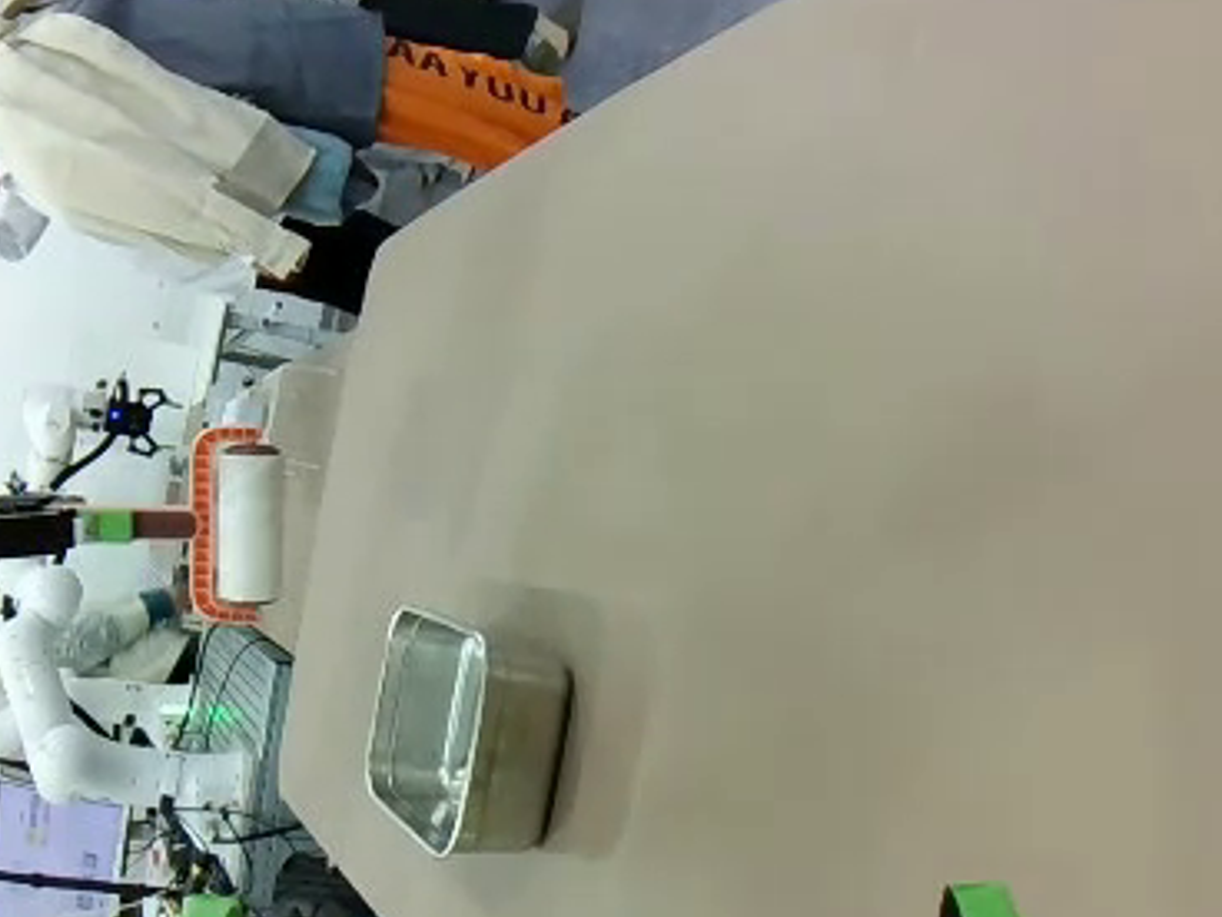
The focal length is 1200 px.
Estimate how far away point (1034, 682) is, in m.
0.366
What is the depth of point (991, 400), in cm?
40.3
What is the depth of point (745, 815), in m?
0.493
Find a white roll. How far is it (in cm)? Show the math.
Location: (250, 473)
Opposite edges: (249, 446), (249, 603)
Size in pixels = 603 − 446 = 157 px
Actual size ≈ 10.5 cm
Distance from the camera = focal length × actual size ÷ size in pixels = 1200 × 10.5 ÷ 157 = 80.3 cm
